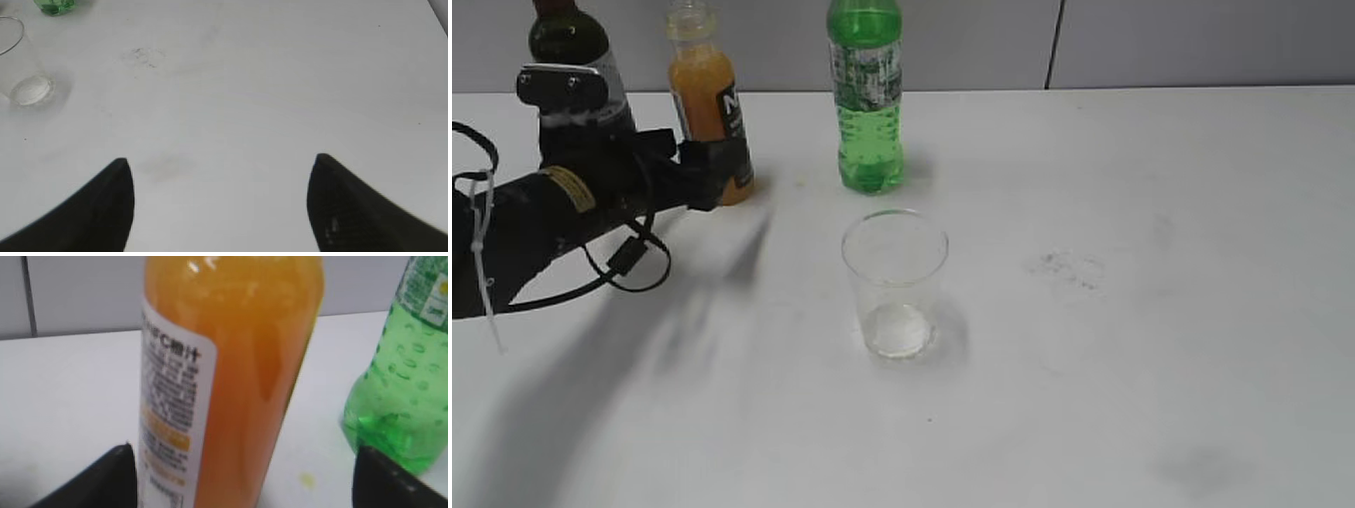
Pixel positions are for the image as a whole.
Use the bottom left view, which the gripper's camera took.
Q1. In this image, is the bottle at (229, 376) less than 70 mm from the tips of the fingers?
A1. Yes

